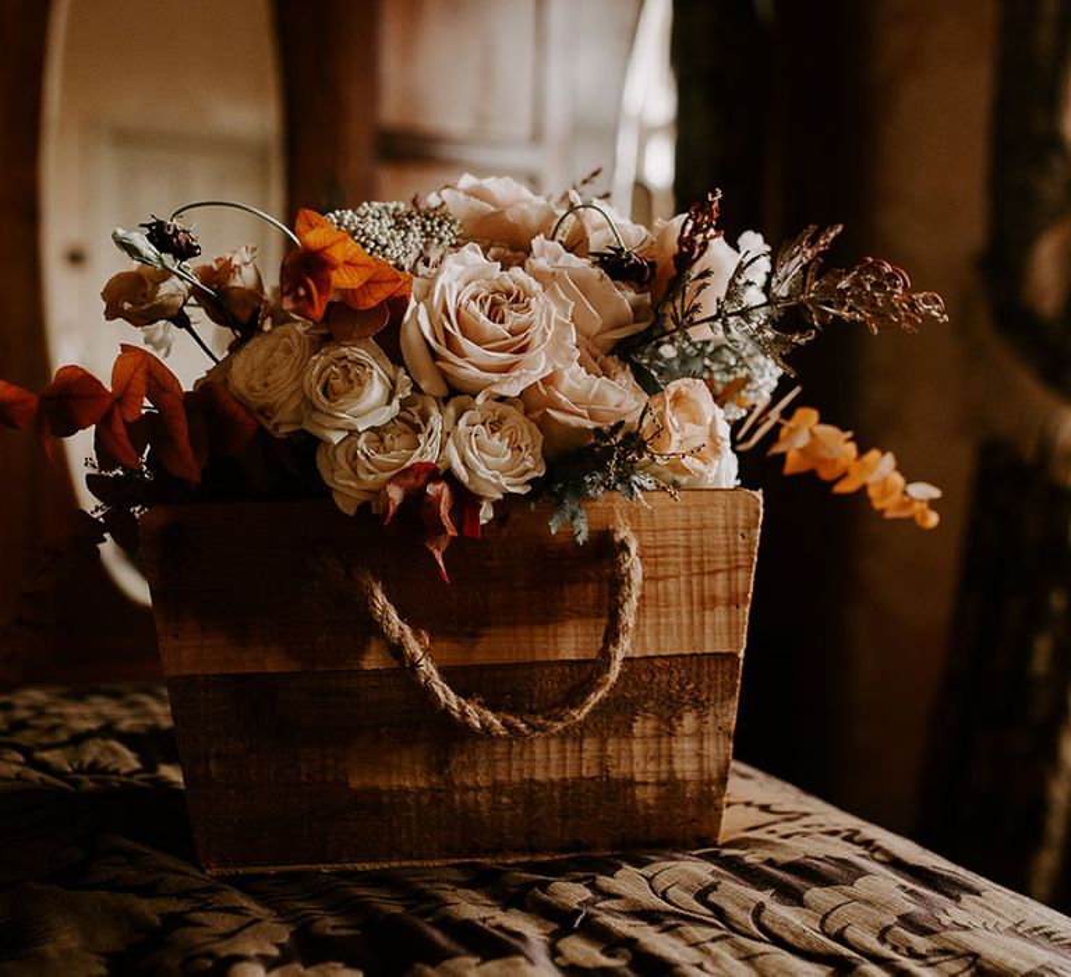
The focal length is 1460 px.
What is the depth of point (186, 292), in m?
0.696
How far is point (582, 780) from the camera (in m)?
0.715
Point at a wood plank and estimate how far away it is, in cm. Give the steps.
Position in the image: (469, 618)
Edge pixels: (155, 593), (749, 577)
Size in the image = √((749 − 155)² + (593 − 577)²) = 594 px
Actual size ≈ 27.9 cm
Depth = focal length × actual size / size in the image = 1460 × 27.9 / 594 = 68.6 cm
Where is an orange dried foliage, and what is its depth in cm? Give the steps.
Position in the image: (854, 468)
Edge pixels: (781, 427), (939, 517)
Size in the image = √((939 − 781)² + (517 − 427)²) = 182 px
Actual size ≈ 9.7 cm
Depth = focal length × actual size / size in the image = 1460 × 9.7 / 182 = 77.8 cm
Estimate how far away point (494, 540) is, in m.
0.684
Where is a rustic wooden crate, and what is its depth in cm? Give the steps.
Position in the image: (492, 637)
Edge pixels: (170, 691), (739, 674)
Size in the image = √((739 − 170)² + (691 − 674)²) = 569 px
Actual size ≈ 27.2 cm
Depth = focal length × actual size / size in the image = 1460 × 27.2 / 569 = 69.8 cm
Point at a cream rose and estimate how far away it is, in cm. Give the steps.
Position in the image: (483, 328)
Edge pixels: (405, 320), (572, 339)
Size in the image = √((572 − 405)² + (339 − 320)²) = 168 px
Actual size ≈ 7.5 cm
Depth = focal length × actual size / size in the image = 1460 × 7.5 / 168 = 65.2 cm
